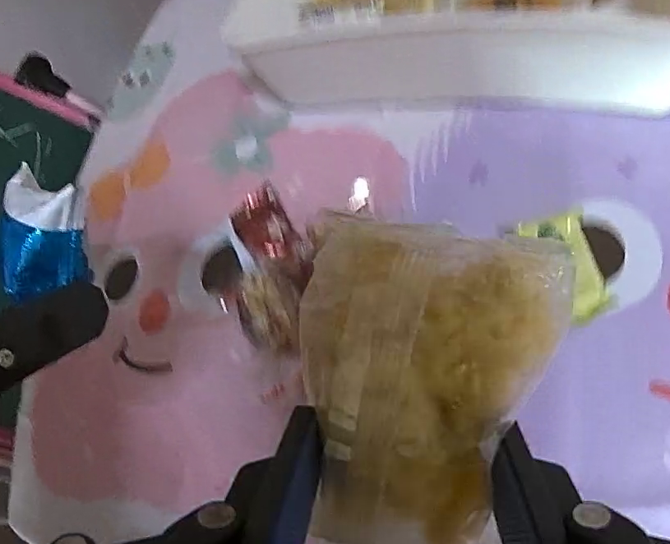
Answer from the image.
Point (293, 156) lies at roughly 37.0cm from the camera.
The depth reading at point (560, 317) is 10.0cm.
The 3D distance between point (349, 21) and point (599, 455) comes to 32.2cm.
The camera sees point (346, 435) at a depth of 10.8cm.
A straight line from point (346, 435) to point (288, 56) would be 27.8cm long.
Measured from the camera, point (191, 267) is 37.2cm away.
